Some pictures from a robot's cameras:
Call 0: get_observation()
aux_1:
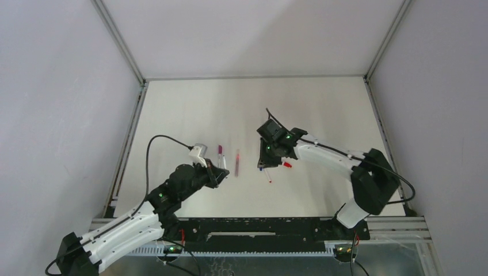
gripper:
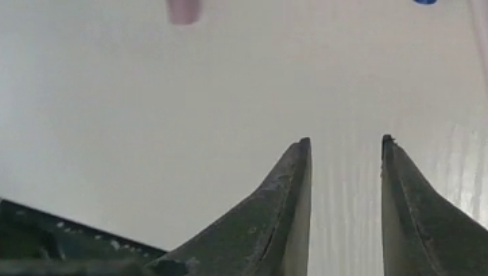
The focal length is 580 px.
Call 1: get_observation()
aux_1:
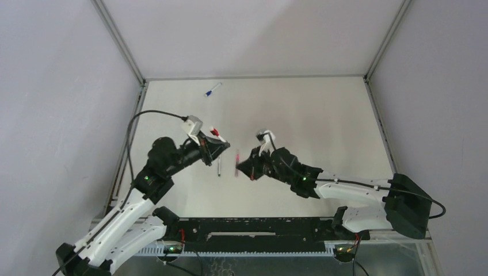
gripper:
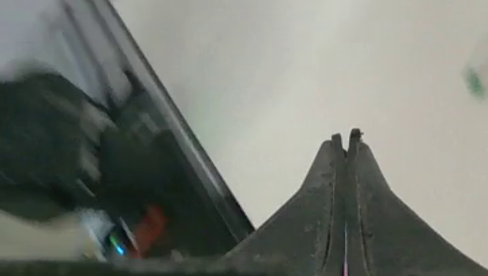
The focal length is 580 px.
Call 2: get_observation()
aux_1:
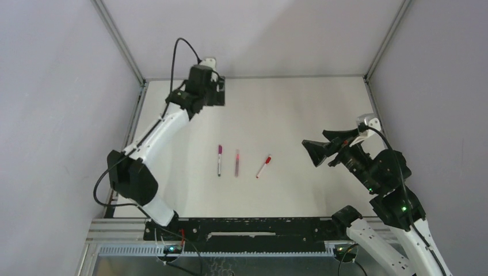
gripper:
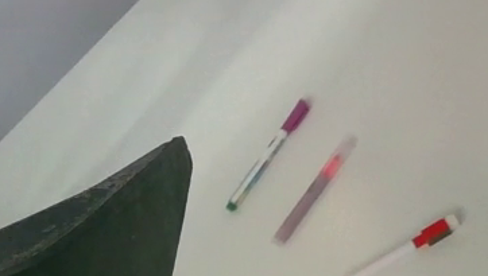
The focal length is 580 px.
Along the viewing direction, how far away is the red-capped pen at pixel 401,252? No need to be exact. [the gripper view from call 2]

495 millimeters

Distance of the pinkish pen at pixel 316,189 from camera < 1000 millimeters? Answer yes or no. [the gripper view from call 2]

yes

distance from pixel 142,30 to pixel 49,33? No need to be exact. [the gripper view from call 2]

154 millimeters

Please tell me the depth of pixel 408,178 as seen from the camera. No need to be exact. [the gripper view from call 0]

110 millimeters

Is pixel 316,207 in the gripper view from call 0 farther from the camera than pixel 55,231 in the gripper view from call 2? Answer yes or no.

yes

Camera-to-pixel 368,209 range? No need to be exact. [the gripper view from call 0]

263 millimeters

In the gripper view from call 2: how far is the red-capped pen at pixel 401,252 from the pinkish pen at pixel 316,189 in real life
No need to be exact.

111 millimeters

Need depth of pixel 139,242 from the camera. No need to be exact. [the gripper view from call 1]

461 millimeters

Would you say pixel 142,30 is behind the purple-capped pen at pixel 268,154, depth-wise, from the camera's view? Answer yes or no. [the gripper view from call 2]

yes

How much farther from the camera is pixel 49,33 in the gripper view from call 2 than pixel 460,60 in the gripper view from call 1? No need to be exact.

608 millimeters

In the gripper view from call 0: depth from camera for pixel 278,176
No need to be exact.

117 millimeters

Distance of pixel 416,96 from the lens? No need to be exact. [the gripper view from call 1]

332 millimeters

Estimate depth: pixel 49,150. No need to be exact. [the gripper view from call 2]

801 millimeters

